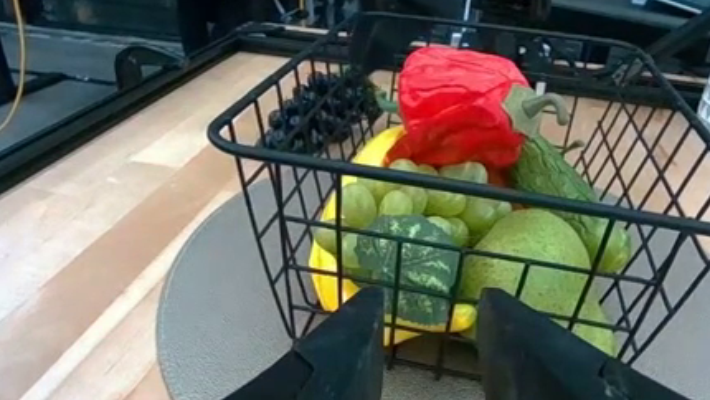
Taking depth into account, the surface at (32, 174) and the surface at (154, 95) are 19 cm apart.
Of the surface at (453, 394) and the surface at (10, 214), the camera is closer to the surface at (453, 394).
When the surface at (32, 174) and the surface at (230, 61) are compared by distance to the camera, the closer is the surface at (32, 174).
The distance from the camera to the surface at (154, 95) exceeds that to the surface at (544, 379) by 54 cm.
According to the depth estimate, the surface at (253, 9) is 252 cm from the camera.
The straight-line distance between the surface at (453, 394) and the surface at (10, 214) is 34 cm.
